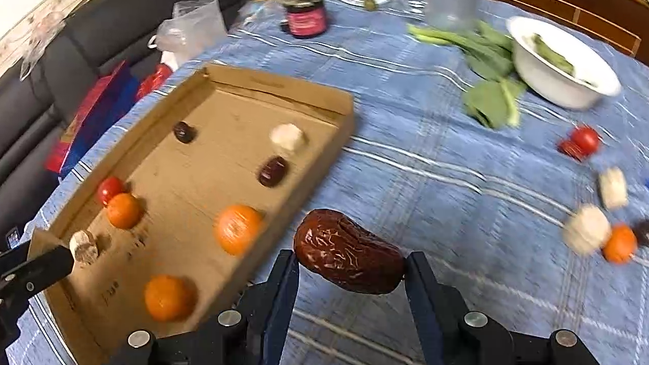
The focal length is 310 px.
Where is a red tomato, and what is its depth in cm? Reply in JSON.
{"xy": [111, 187], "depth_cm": 24.0}
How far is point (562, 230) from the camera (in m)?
0.206
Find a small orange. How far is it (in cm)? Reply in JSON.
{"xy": [236, 229], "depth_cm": 19.8}
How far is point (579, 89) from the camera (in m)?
0.248
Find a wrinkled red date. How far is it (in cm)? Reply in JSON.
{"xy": [338, 249], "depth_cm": 11.1}
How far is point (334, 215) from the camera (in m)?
0.121
